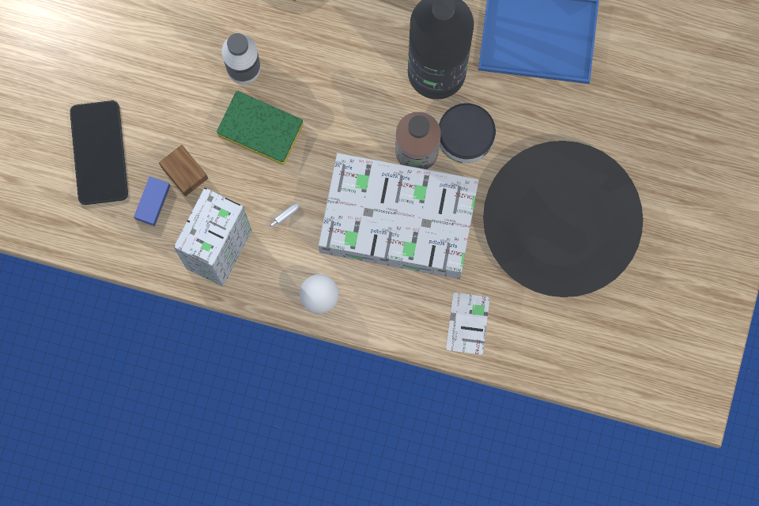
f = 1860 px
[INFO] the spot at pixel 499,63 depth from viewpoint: 2.8 meters
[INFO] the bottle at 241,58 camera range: 2.7 meters
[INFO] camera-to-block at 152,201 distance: 2.7 meters
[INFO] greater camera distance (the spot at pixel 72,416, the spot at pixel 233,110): the spot at pixel 72,416
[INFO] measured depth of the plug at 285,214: 2.7 meters
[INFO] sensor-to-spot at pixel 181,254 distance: 2.6 meters
